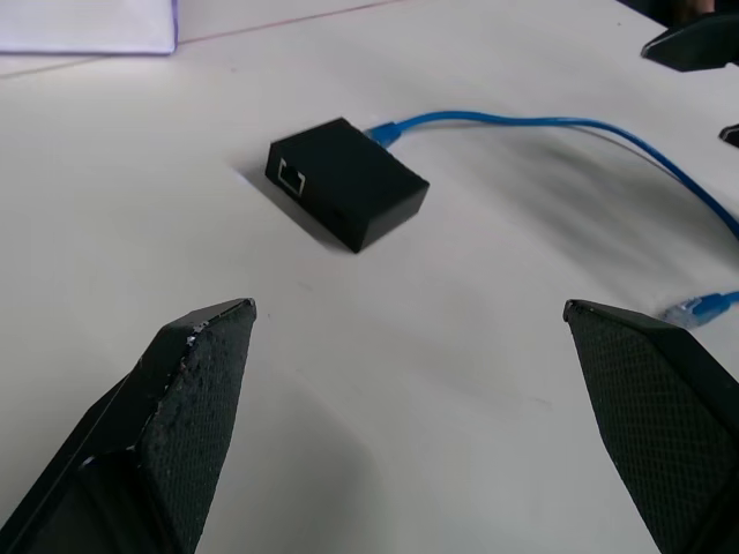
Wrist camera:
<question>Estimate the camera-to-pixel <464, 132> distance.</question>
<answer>0.262 m</answer>
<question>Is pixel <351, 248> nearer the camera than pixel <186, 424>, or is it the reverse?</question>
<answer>pixel <186, 424></answer>
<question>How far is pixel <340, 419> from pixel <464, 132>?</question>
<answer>0.192 m</answer>
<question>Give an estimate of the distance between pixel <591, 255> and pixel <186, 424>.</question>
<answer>0.216 m</answer>
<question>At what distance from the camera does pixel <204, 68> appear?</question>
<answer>0.231 m</answer>
